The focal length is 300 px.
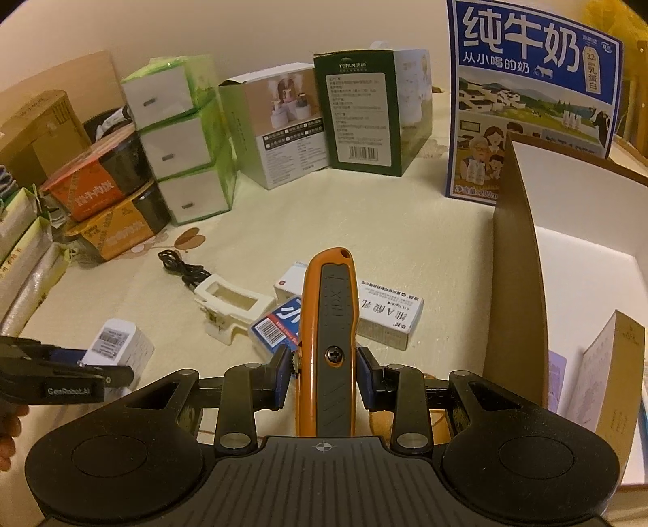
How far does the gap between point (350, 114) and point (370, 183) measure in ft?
0.37

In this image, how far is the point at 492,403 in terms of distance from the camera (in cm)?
7.1

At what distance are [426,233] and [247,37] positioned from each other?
3.392 feet

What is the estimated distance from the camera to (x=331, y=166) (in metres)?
0.51

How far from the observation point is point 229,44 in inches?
32.68

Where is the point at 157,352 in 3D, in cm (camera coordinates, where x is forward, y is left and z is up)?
(26.2, 16.5, -7.1)

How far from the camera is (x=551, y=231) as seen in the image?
305 mm

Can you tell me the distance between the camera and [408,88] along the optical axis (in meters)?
0.39

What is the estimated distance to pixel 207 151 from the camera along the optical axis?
37.0cm

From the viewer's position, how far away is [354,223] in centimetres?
37.1

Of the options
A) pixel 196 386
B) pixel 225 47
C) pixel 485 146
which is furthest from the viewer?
pixel 225 47

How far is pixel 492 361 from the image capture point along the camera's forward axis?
0.18 metres

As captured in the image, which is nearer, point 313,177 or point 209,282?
point 209,282

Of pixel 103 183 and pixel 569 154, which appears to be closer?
pixel 569 154

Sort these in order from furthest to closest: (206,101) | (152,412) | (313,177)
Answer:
(313,177)
(206,101)
(152,412)

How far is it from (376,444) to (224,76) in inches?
49.33

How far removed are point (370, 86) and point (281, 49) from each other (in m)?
0.77

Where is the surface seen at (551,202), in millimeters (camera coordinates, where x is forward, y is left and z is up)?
(284, -279, 96)

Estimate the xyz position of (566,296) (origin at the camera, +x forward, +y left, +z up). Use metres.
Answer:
(0.235, -0.247, -0.016)

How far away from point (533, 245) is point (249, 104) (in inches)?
15.67

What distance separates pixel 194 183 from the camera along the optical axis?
0.40 meters

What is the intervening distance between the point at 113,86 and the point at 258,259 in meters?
1.32
